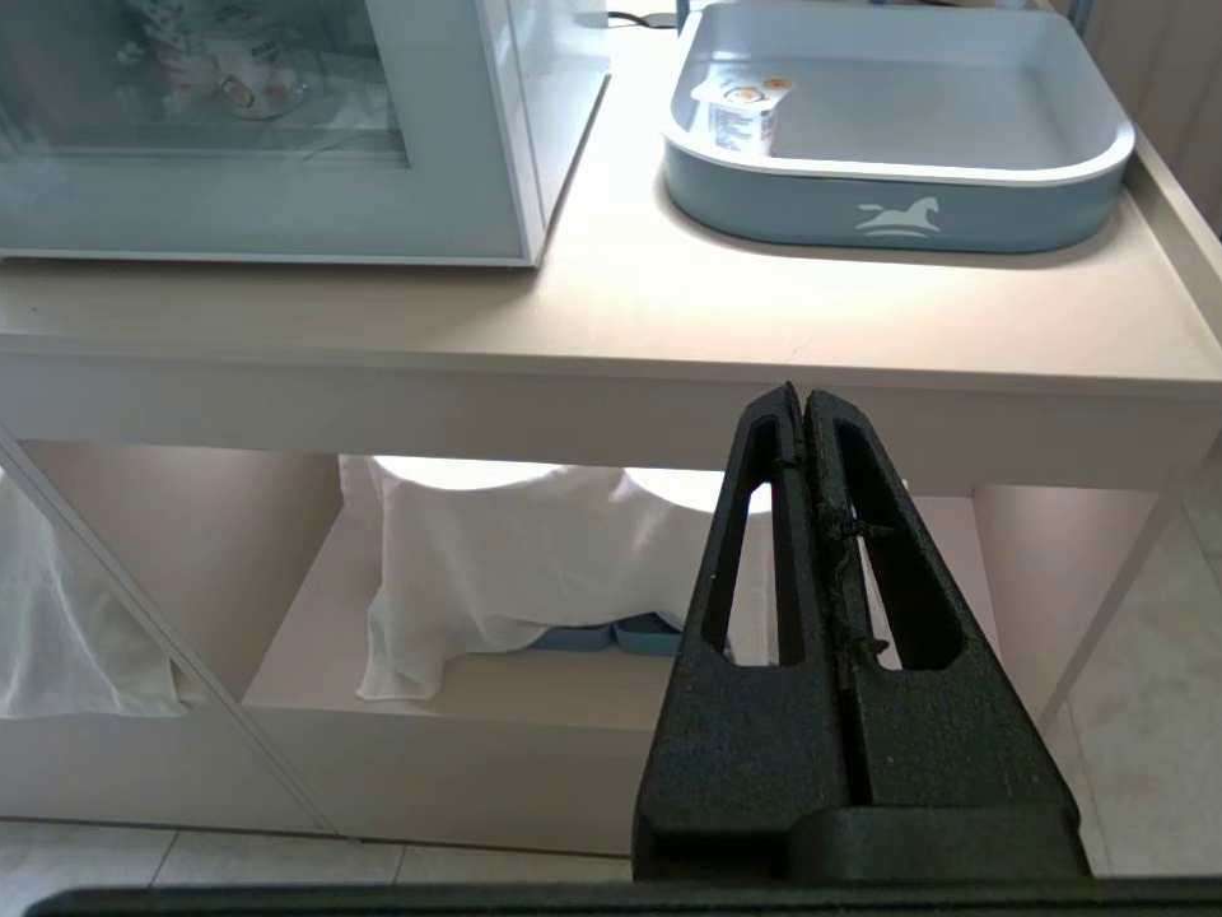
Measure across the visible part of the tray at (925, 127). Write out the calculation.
True size ≈ 33.1 cm
Edge pixels: (667, 118), (1134, 135)
Apparent size = sqrt((1134 - 667)^2 + (135 - 118)^2) = 467 px
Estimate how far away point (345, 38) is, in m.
0.44
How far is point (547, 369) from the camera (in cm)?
49.3
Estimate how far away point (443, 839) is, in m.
1.14
